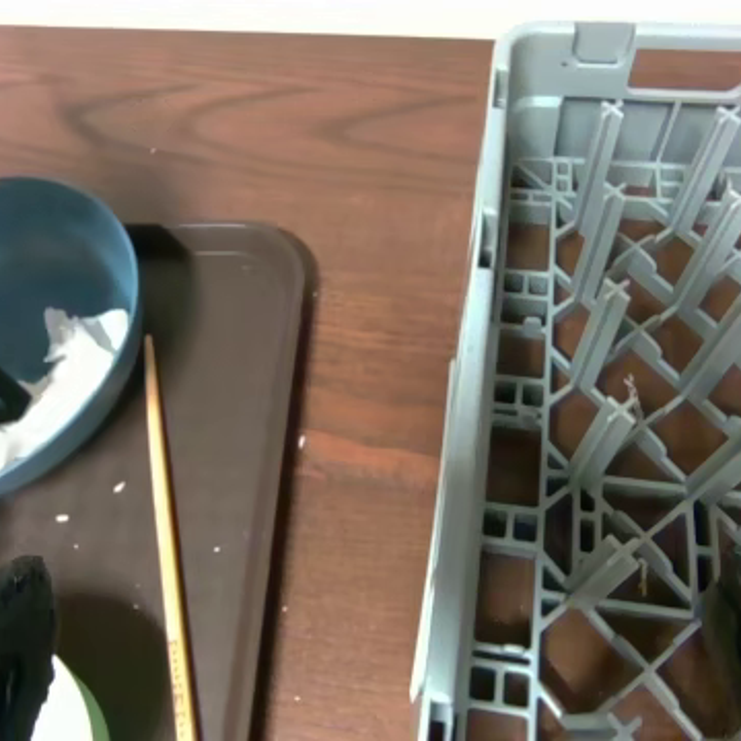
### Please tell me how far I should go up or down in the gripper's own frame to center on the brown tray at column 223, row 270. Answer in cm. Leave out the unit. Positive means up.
-4

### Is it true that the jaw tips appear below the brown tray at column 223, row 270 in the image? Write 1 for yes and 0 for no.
1

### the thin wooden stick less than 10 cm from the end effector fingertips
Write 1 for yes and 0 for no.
0

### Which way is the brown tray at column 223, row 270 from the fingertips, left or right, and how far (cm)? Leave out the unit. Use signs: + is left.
9

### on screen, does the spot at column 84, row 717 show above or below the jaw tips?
below

